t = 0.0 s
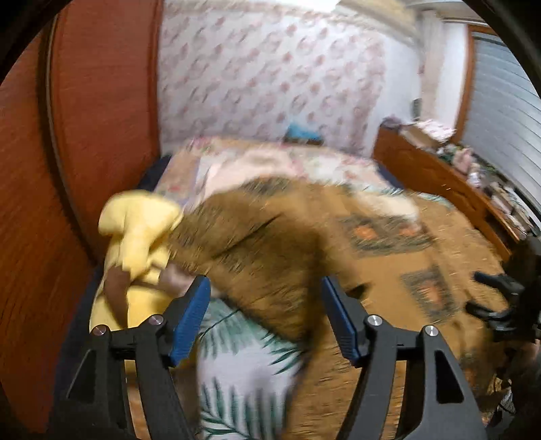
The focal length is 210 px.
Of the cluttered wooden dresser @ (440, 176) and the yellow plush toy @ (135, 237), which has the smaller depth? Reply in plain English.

That would be the yellow plush toy.

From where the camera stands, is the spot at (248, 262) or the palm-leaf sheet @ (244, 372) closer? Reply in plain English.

That would be the palm-leaf sheet @ (244, 372).

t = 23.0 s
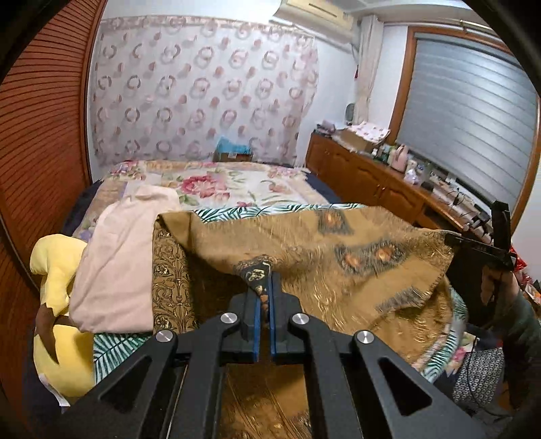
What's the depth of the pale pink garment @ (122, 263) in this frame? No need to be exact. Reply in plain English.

Roughly 226 mm from the viewpoint.

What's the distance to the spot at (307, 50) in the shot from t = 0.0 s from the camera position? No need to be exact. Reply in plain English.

1405 mm, roughly.

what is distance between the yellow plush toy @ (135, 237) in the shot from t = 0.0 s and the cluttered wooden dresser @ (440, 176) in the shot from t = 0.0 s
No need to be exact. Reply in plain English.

Around 1872 mm, point to point.

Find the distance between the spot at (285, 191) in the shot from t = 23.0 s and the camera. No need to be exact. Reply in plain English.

Approximately 1216 mm.

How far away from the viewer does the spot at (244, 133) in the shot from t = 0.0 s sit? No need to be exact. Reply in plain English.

The depth is 1903 mm.

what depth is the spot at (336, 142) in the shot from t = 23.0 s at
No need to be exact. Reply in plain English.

Maybe 1882 mm.

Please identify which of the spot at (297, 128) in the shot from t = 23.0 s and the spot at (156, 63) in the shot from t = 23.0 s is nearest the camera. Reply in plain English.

That's the spot at (156, 63) in the shot from t = 23.0 s.

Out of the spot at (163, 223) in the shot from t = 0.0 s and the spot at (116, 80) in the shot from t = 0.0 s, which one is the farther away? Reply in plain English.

The farther one is the spot at (116, 80) in the shot from t = 0.0 s.

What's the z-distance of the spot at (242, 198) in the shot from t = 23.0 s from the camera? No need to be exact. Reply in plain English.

The spot at (242, 198) in the shot from t = 23.0 s sits about 1034 mm away.

